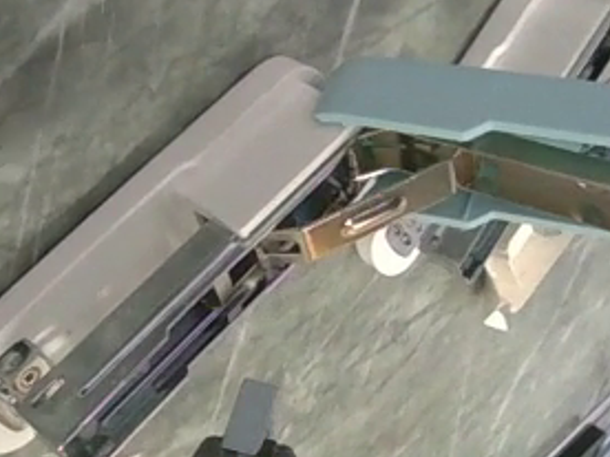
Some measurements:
[request] What is the distance between the surface at 436,166 and the surface at 403,268, measured point to point? Round it.
[reply] About 4 inches.
[request] From the surface at 62,20, how far is the surface at 339,407? Round it.
[reply] About 7 inches.
[request] depth check: the surface at 62,20 vs the surface at 339,407, which is farther
[reply] The surface at 339,407.
[request] Of the surface at 403,268 and the surface at 436,166, which is a longer way from the camera?
[reply] The surface at 403,268.
[request] Depth estimate for the surface at 36,157, please. Round it.
[reply] About 7 inches.
[request] Let me know the depth of the surface at 135,336. Round it.
[reply] About 7 inches.
